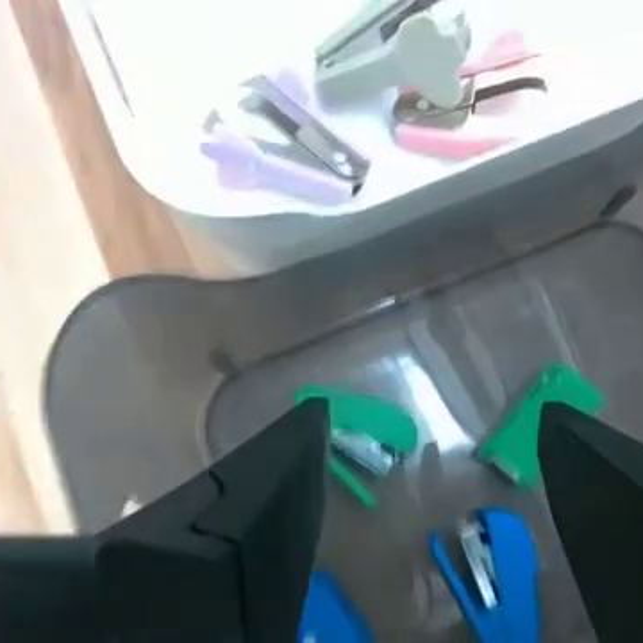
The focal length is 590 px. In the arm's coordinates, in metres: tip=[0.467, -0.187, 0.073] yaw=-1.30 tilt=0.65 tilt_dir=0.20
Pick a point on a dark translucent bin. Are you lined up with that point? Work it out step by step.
Dark translucent bin: at (149, 358)
Going straight down, the gripper lands at: (406, 449)
Offset right in the image ≈ -0.083 m
Offset up in the image ≈ 0.029 m
Image right, in the arm's axes = (cos(yaw), sin(yaw)) = (cos(-1.30), sin(-1.30)) = (0.267, -0.964)
Image up, in the arm's axes = (-sin(yaw), cos(yaw)) = (0.964, 0.267)
Move = offset right × image right + offset up × image up = -0.083 × (0.267, -0.964) + 0.029 × (0.964, 0.267) = (0.006, 0.088) m
New position = tip + move = (0.467, -0.187) + (0.006, 0.088) = (0.473, -0.099) m
Distance to move = √(0.006² + 0.088²) = 0.088 m
Lined up (within 0.02 m)? 0.088 ≥ 0.02, so no
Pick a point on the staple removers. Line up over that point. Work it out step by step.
Staple removers: at (317, 143)
Going straight down, the gripper lands at: (406, 449)
Offset right in the image ≈ -0.029 m
Offset up in the image ≈ 0.100 m
Image right, in the arm's axes = (cos(yaw), sin(yaw)) = (cos(-1.30), sin(-1.30)) = (0.267, -0.964)
Image up, in the arm's axes = (-sin(yaw), cos(yaw)) = (0.964, 0.267)
Move = offset right × image right + offset up × image up = -0.029 × (0.267, -0.964) + 0.100 × (0.964, 0.267) = (0.089, 0.055) m
New position = tip + move = (0.467, -0.187) + (0.089, 0.055) = (0.556, -0.132) m
Distance to move = √(0.089² + 0.055²) = 0.105 m
Lined up before the move (within 0.02 m)? 0.105 ≥ 0.02, so no
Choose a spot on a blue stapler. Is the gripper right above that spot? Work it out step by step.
Blue stapler: at (493, 558)
Going straight down, the gripper lands at: (406, 449)
Offset right in the image ≈ 0.026 m
Offset up in the image ≈ -0.030 m
Image right, in the arm's axes = (cos(yaw), sin(yaw)) = (cos(-1.30), sin(-1.30)) = (0.267, -0.964)
Image up, in the arm's axes = (-sin(yaw), cos(yaw)) = (0.964, 0.267)
Move = offset right × image right + offset up × image up = 0.026 × (0.267, -0.964) + (-0.030) × (0.964, 0.267) = (-0.022, -0.033) m
New position = tip + move = (0.467, -0.187) + (-0.022, -0.033) = (0.445, -0.220) m
Distance to move = √((-0.022)² + (-0.033)²) = 0.040 m
Lined up (within 0.02 m)? 0.040 ≥ 0.02, so no
